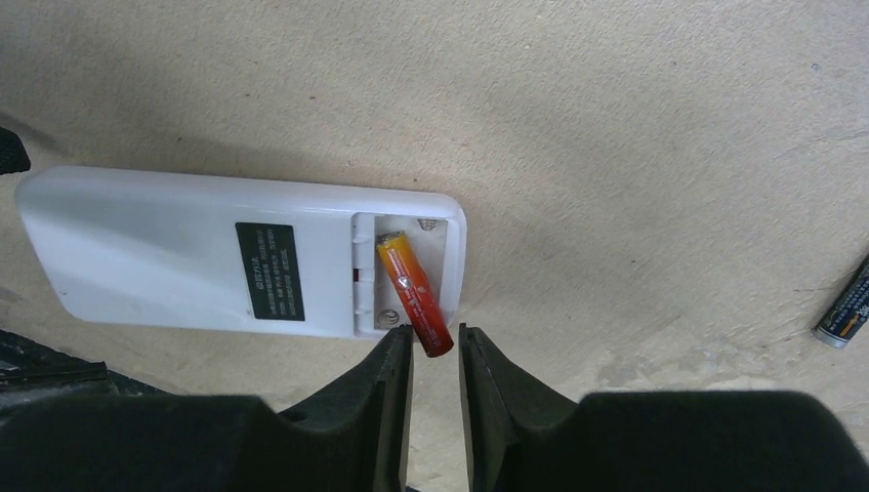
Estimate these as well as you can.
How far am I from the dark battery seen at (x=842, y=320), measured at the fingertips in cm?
I'd put it at 14.8 centimeters.
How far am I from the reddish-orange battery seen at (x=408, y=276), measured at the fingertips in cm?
I'd put it at 2.4 centimeters.
